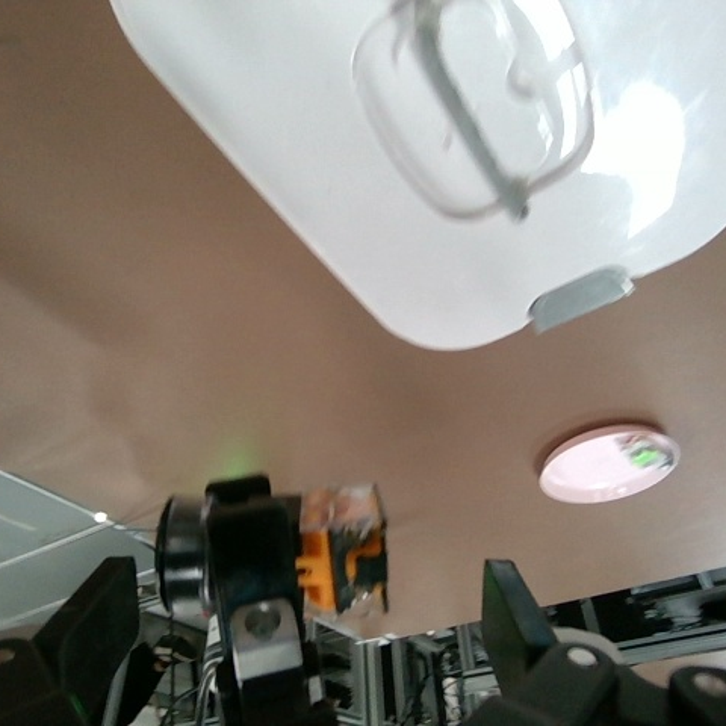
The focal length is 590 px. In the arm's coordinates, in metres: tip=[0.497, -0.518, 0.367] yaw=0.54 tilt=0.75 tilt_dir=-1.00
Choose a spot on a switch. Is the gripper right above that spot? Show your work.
Switch: pixel (345, 549)
Going straight down, the gripper lands at: (309, 591)
Error right in the image ≈ 0.011 m
Error up in the image ≈ 0.026 m
Image right, in the arm's axes = (cos(yaw), sin(yaw)) = (cos(0.54), sin(0.54)) = (0.858, 0.514)
Image up, in the arm's axes = (-sin(yaw), cos(yaw)) = (-0.514, 0.858)
Move = error right × image right + error up × image up = 0.011 × (0.858, 0.514) + 0.026 × (-0.514, 0.858) = (-0.004, 0.028) m
Target = tip + move = (0.497, -0.518) + (-0.004, 0.028) = (0.493, -0.490) m
Distance to move = √((-0.004)² + 0.028²) = 0.028 m
Lined up (within 0.02 m)? 0.028 ≥ 0.02, so no
